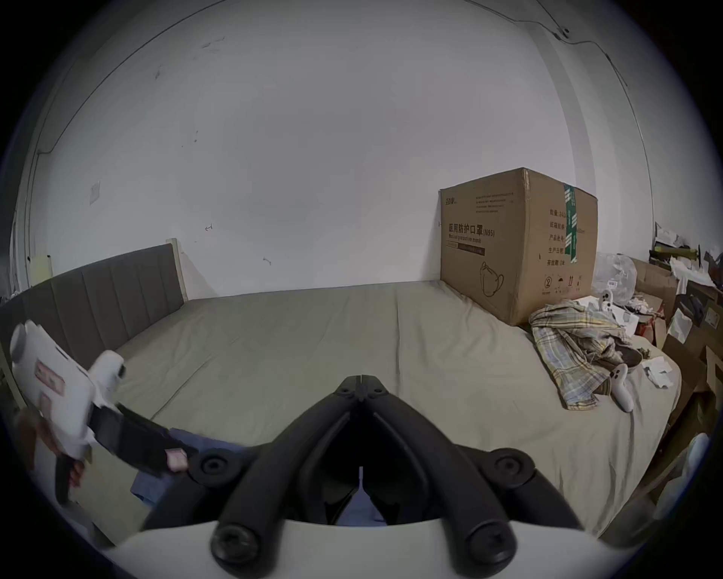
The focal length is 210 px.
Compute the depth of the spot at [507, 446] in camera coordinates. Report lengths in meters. Approximately 0.215 m.
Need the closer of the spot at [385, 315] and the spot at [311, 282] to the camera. The spot at [385, 315].
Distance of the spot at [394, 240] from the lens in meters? Approximately 1.063 m.
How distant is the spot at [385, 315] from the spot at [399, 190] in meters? Approximately 0.653 m.
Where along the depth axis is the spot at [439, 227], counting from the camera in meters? Approximately 1.064 m.
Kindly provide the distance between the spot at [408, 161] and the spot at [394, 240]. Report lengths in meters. Approximately 0.424 m.
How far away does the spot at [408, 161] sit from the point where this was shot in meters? Approximately 0.945 m.
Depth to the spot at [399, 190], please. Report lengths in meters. Approximately 0.991 m.
